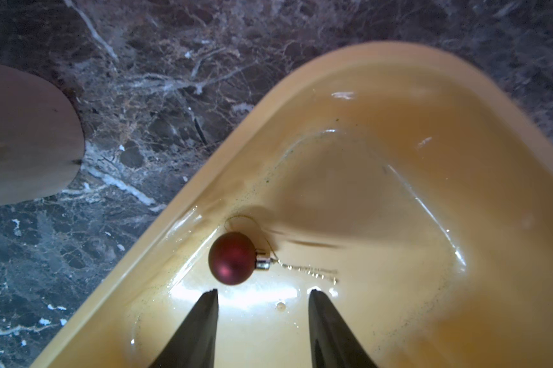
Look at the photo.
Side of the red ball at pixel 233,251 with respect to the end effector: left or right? Left
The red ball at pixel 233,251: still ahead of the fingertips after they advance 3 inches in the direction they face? No
